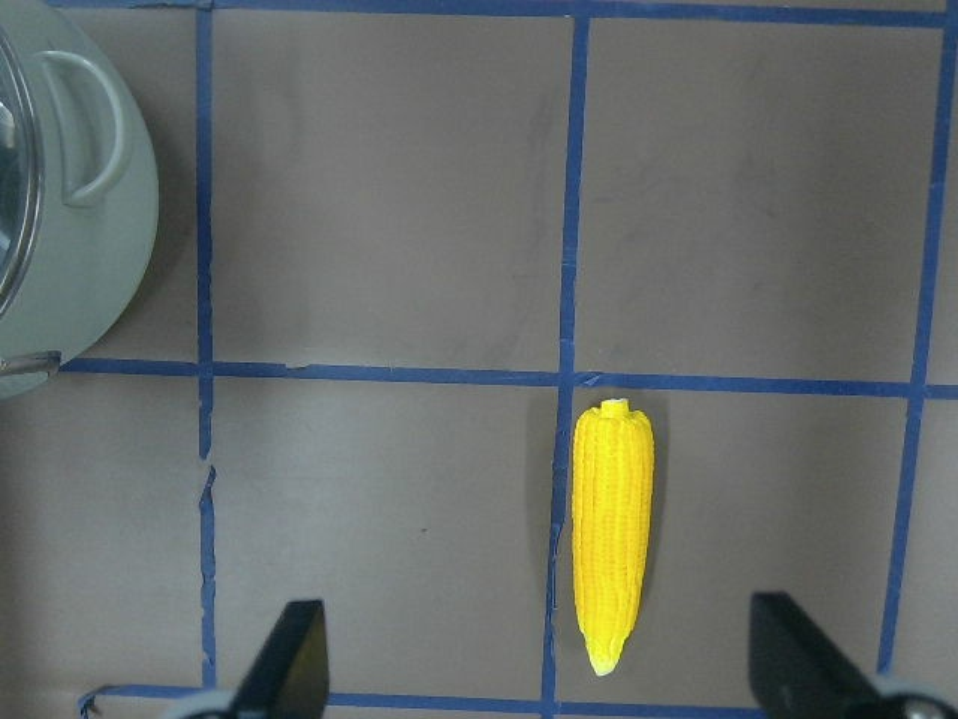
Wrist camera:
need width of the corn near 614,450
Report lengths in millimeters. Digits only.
47
